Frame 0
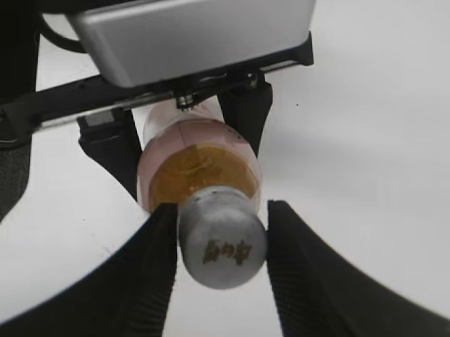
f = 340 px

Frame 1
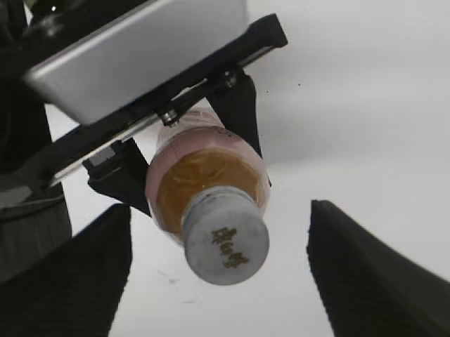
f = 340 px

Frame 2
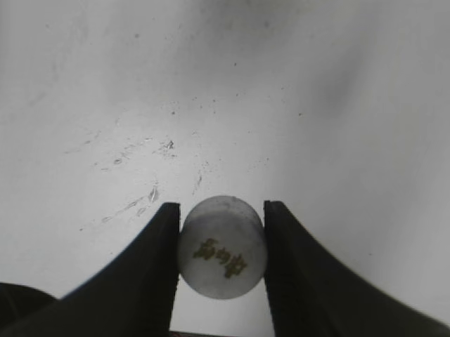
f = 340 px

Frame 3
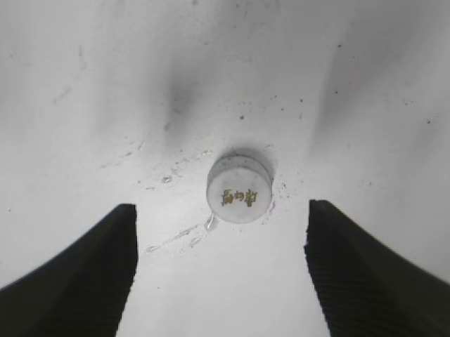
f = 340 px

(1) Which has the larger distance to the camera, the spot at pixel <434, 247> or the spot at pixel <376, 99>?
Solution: The spot at pixel <434, 247> is more distant.
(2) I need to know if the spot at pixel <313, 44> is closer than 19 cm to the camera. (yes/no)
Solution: Yes.
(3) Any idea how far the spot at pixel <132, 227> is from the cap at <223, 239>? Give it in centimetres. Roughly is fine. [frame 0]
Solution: Estimated: 24 cm.
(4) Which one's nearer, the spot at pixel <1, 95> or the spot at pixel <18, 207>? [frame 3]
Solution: The spot at pixel <1, 95>, by the look of it.
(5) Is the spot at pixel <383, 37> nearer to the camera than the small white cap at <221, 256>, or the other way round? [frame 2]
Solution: Pretty sure it's the small white cap at <221, 256>.
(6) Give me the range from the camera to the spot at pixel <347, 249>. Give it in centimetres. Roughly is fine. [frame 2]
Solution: Roughly 24 cm.
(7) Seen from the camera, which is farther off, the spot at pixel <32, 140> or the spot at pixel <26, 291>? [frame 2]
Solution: The spot at pixel <26, 291> lies farther out.
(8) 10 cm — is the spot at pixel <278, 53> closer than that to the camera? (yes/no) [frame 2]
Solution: No.
